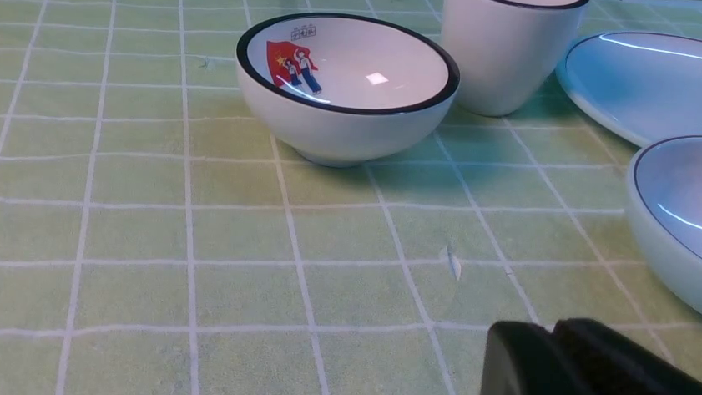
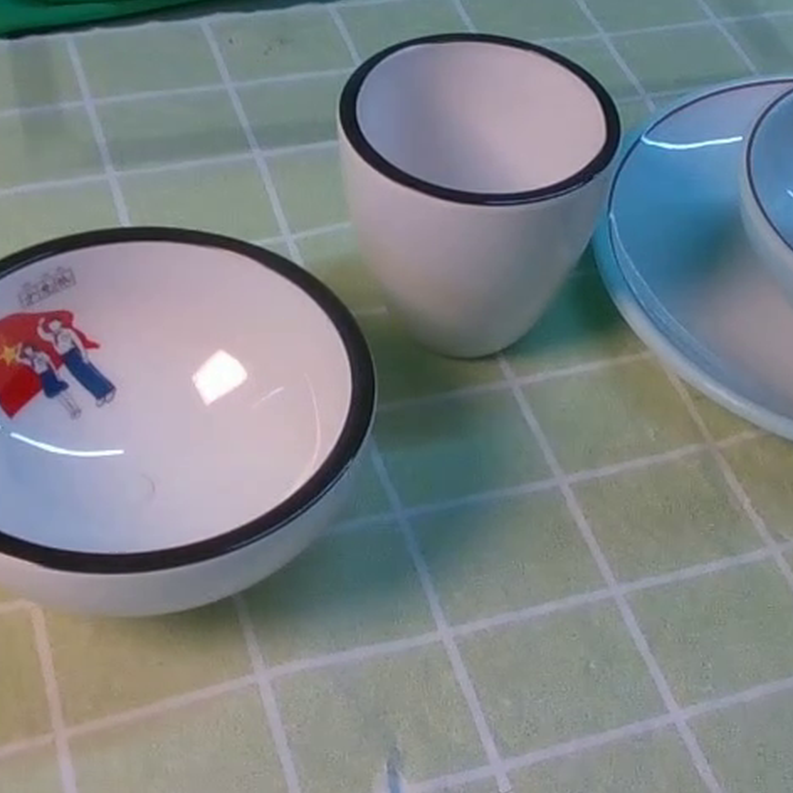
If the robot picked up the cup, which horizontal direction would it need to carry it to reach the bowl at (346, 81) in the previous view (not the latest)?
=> Left.
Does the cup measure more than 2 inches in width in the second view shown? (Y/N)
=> Y.
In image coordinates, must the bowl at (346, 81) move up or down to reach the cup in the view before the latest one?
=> Up.
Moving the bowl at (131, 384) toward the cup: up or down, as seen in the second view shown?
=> Up.
